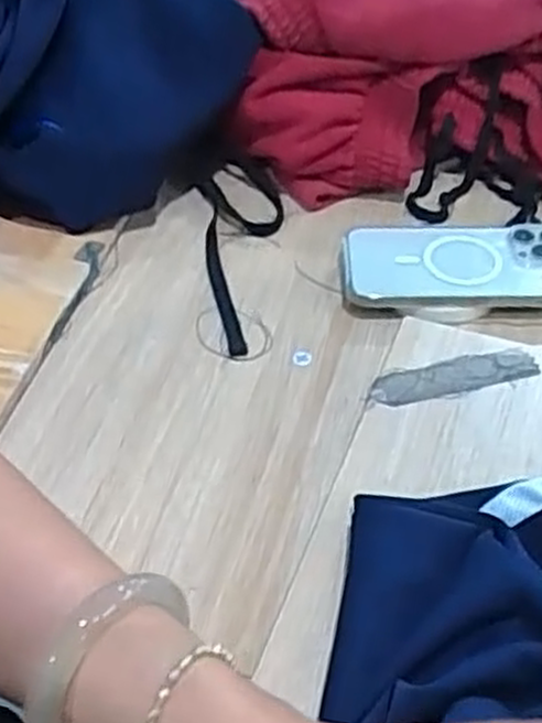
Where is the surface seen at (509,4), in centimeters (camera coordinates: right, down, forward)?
(17.6, -25.8, 66.0)

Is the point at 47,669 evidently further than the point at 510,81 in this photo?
No

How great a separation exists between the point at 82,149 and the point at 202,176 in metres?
0.093

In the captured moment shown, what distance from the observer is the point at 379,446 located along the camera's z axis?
459 mm

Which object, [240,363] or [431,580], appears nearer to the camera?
[431,580]

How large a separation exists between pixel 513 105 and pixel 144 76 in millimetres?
285

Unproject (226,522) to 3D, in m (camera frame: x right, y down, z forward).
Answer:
(-0.025, 0.091, 0.478)

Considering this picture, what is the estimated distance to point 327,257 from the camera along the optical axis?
64.5cm

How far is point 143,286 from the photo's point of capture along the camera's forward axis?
24.71 inches

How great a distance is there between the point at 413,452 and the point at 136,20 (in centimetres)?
38.4

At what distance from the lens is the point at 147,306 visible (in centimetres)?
61.0

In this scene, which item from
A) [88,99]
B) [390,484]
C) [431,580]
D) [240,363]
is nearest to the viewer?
[431,580]

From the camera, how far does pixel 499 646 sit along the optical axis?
0.339m

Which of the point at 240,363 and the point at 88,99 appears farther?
the point at 88,99

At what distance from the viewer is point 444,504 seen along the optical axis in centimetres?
40.8

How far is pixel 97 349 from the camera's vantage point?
22.80 inches

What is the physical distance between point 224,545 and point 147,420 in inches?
3.97

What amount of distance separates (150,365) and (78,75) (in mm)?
218

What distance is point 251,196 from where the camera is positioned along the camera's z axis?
70.4 cm

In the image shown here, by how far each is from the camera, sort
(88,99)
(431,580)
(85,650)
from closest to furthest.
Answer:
(85,650) → (431,580) → (88,99)

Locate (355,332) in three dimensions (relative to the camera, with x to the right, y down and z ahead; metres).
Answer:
(0.058, -0.019, 0.595)

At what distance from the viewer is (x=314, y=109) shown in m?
0.673

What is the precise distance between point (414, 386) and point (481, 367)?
0.145ft
